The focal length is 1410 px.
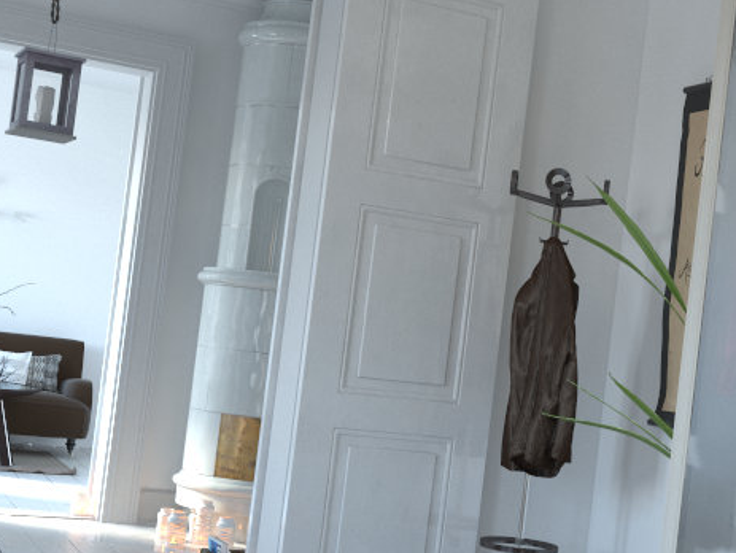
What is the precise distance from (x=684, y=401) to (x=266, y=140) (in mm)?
4309

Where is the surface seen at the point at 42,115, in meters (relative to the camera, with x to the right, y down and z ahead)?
(-1.24, -0.62, 5.64)

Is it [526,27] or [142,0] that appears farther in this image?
[142,0]

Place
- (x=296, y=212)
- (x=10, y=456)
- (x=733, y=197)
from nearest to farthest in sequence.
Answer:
(x=296, y=212) → (x=733, y=197) → (x=10, y=456)

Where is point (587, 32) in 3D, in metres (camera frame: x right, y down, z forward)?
(0.77, -0.86, 4.93)

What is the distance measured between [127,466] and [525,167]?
3.36 meters

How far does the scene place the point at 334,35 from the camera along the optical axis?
4.66 m

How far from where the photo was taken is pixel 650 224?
4.80 meters

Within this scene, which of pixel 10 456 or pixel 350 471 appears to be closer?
pixel 350 471

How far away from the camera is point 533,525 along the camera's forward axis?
15.9 ft

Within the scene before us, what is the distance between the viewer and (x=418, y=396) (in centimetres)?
461

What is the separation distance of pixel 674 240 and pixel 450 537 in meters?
1.23

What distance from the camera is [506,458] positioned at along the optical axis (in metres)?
4.43

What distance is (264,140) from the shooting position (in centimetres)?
717

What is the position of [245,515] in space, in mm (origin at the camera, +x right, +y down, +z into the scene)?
(-591, 1169, 6976)

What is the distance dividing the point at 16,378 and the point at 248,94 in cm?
415

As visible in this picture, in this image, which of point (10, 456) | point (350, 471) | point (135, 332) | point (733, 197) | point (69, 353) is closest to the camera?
point (350, 471)

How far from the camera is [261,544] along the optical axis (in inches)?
185

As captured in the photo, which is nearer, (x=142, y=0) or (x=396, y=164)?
(x=396, y=164)

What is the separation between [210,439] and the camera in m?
7.07

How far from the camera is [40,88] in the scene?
5.63 m

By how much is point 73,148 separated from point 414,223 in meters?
7.14

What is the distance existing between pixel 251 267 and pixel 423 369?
2700 mm
